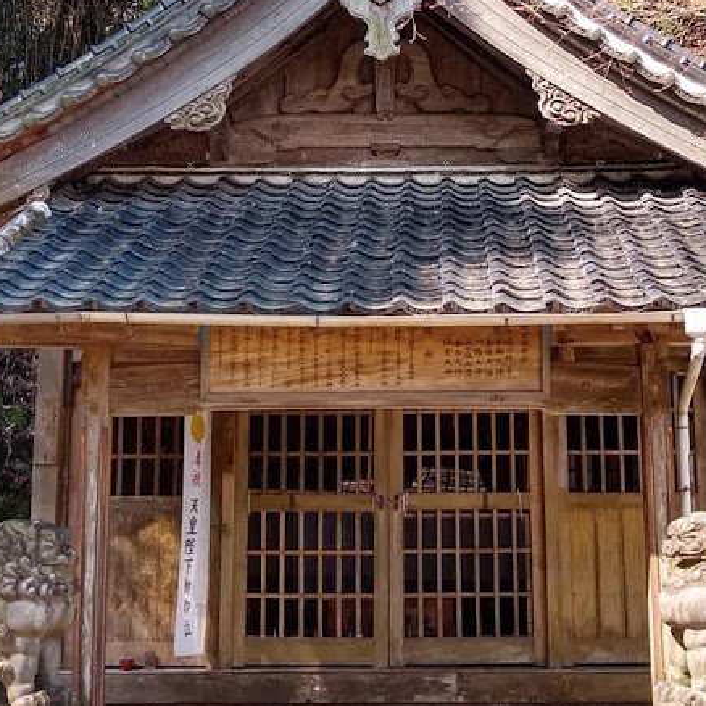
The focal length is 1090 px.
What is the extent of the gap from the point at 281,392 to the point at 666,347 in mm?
2138

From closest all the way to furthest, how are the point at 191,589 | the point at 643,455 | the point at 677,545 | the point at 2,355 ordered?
1. the point at 677,545
2. the point at 643,455
3. the point at 191,589
4. the point at 2,355

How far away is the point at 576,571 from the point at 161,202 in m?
4.46

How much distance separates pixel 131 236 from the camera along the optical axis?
6394mm

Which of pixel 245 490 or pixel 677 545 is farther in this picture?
pixel 245 490

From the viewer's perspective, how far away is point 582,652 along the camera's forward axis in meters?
8.72

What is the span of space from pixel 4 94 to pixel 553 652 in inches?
511

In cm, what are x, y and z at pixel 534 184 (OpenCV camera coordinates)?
(121, -112, 718)

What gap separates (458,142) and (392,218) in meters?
1.13

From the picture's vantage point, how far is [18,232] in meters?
6.27

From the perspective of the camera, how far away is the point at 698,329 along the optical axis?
17.1 feet

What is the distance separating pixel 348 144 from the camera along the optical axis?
7464mm

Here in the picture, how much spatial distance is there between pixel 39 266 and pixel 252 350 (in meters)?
1.21

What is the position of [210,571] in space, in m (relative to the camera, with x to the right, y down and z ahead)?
(-1.14, 1.74, 8.90)

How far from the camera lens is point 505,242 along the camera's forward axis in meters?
6.19

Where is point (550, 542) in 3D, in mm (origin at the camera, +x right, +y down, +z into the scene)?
(1587, 1514, 8799)

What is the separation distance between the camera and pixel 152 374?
623 cm

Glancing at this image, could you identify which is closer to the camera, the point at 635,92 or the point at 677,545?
the point at 677,545

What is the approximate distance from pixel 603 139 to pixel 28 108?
3.73 meters

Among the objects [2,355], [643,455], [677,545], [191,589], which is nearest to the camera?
[677,545]

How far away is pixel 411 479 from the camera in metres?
9.10

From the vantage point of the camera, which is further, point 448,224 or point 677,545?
point 448,224

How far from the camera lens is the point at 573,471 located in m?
9.00
